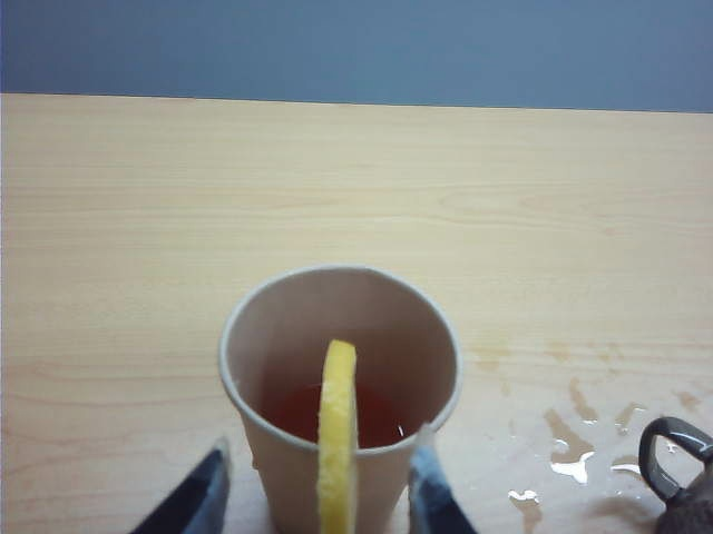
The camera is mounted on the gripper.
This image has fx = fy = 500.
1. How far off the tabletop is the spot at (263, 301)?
89 mm
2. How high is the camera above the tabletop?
212 mm
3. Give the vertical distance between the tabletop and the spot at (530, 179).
0 mm
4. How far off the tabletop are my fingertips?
121 mm
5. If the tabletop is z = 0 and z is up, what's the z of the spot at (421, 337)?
81 mm
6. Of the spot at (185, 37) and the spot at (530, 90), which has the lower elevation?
the spot at (530, 90)
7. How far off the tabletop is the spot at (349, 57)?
47 mm
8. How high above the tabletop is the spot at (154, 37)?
57 mm
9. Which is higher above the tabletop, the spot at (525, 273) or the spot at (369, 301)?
the spot at (369, 301)
